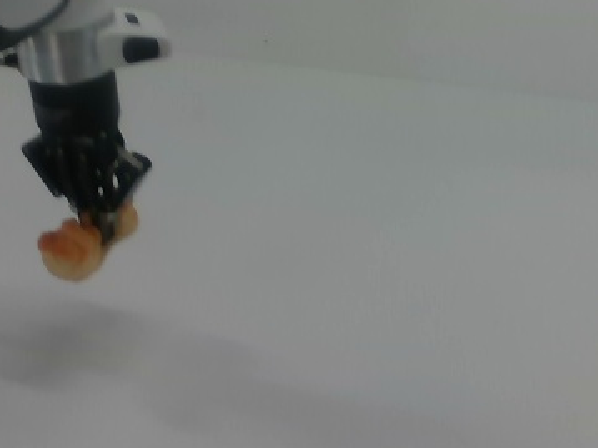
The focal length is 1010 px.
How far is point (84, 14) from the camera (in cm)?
82.2
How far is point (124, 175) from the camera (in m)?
0.890
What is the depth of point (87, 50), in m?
0.833
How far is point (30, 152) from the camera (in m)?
0.935
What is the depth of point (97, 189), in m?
0.914
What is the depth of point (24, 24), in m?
0.750
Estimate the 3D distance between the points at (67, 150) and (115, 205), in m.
0.066
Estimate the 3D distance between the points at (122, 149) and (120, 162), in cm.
1.2
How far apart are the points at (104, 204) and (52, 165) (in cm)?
6.3
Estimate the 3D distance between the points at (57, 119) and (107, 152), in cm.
5.5
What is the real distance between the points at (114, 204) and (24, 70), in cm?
15.0
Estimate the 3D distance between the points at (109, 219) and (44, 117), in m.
0.127
